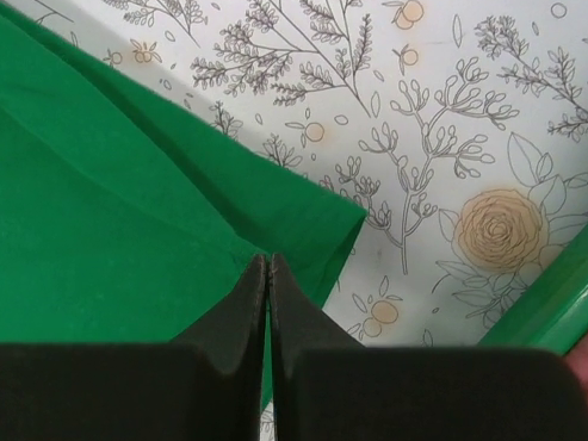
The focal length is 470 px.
| closest between the surface at (x=404, y=397) and the surface at (x=90, y=292) | The surface at (x=404, y=397). |
| depth reading for the surface at (x=390, y=136) | 220 millimeters. |
| the surface at (x=181, y=95) depth estimate | 230 millimeters. |
